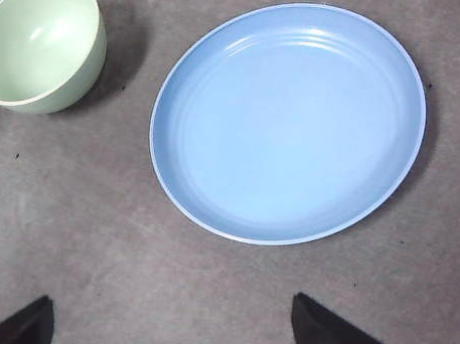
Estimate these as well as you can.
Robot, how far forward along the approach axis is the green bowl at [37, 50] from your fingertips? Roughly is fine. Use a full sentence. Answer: The fingertips would draw level with the green bowl at [37, 50] after a forward move of 38 cm.
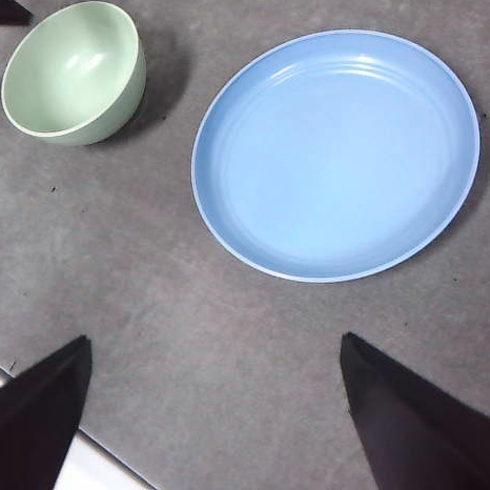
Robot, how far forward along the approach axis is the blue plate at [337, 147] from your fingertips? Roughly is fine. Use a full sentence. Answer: The fingertips would draw level with the blue plate at [337, 147] after a forward move of 26 cm.
